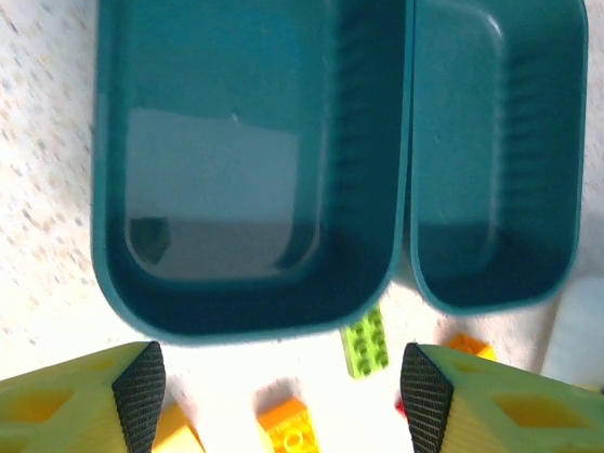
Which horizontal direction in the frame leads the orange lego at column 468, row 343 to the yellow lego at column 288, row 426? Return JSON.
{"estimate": "left"}
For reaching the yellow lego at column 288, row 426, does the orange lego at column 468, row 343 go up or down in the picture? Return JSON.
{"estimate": "down"}
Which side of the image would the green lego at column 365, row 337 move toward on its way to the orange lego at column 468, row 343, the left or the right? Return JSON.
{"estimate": "right"}
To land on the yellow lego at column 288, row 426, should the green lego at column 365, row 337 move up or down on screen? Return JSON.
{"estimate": "down"}
